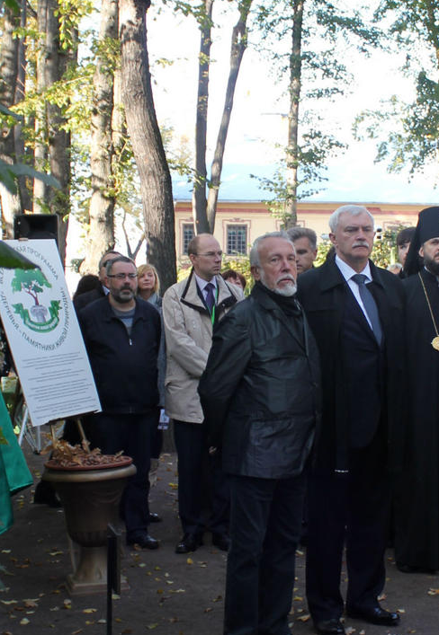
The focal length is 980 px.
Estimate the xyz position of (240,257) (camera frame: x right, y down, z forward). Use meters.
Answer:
(0.92, -2.62, 42.60)

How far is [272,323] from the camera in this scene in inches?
207

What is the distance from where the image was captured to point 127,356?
7819 mm

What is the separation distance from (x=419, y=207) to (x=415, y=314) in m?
51.3

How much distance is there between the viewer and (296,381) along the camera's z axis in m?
5.22

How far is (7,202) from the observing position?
19507 millimetres

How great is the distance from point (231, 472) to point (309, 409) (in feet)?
1.77

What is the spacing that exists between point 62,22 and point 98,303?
10.3m

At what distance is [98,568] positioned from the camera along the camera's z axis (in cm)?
681

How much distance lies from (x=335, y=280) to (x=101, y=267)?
373cm

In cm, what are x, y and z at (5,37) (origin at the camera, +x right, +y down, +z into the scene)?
(-447, -587, 2055)

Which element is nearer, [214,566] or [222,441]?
[222,441]

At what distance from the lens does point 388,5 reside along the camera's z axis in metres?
28.6

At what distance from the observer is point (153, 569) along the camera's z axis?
718cm

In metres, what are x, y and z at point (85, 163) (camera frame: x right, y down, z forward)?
(-3.06, -3.50, 22.37)

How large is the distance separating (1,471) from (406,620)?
2.57m

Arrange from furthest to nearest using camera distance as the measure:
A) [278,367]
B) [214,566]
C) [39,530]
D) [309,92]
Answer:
1. [309,92]
2. [39,530]
3. [214,566]
4. [278,367]

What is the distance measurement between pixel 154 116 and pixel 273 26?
1698cm

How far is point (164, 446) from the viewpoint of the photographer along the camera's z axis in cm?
1262

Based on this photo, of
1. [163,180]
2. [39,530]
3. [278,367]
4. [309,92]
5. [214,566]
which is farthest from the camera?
[309,92]

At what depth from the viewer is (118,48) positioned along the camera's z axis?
46.8ft

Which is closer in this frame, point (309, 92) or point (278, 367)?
point (278, 367)
